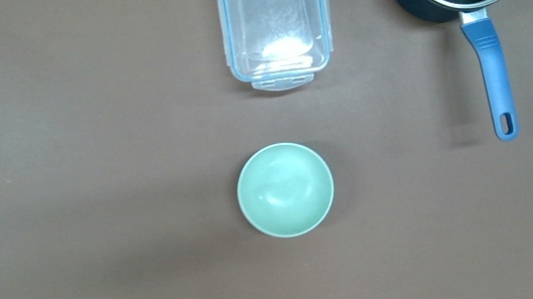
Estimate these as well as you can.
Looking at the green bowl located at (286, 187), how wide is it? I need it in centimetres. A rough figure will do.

14

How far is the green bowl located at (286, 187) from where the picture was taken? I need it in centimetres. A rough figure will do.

59

